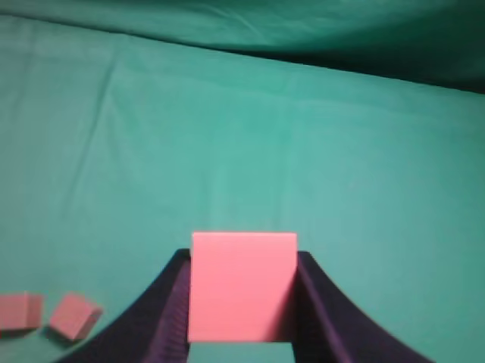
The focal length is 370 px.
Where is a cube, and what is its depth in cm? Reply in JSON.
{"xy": [243, 272], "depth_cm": 10.9}
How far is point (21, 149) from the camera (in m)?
0.426
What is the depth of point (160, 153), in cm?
42.7
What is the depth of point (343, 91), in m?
0.465
